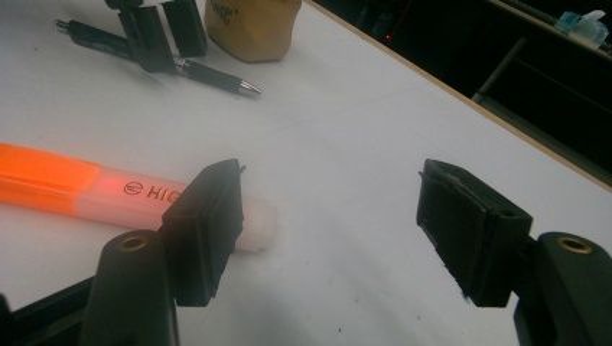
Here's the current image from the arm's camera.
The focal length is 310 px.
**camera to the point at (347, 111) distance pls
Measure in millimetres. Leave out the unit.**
272

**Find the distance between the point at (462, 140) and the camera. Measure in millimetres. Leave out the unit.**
306

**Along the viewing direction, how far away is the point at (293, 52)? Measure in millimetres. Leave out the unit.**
331

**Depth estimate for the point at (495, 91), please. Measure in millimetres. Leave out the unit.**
1480

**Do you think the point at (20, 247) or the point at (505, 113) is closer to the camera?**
point at (20, 247)

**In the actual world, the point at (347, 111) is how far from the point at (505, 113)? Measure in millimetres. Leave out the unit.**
1544

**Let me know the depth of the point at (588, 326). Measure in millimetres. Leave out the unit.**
45

